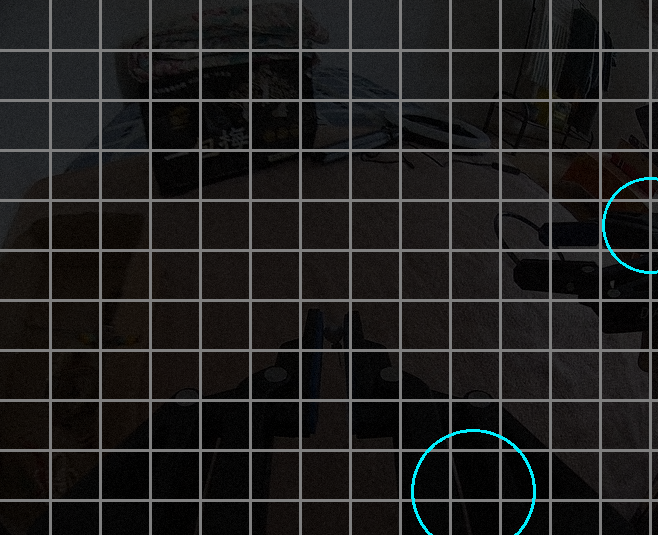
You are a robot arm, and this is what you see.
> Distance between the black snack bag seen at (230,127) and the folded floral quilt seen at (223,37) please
75.4 centimeters
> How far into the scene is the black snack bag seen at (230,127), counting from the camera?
31.3 centimeters
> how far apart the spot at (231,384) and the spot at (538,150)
255.8 centimeters
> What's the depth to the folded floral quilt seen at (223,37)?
69.3 centimeters
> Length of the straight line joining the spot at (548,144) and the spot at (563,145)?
40.2 centimeters
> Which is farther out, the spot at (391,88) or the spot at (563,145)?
the spot at (563,145)
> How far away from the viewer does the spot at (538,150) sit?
171.9 centimeters
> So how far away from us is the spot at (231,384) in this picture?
17.5 centimeters
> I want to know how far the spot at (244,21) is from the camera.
65.4 centimeters
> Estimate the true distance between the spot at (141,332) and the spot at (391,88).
182.4 centimeters
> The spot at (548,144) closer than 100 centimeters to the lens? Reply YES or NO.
NO
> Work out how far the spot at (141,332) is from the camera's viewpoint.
17.0 centimeters
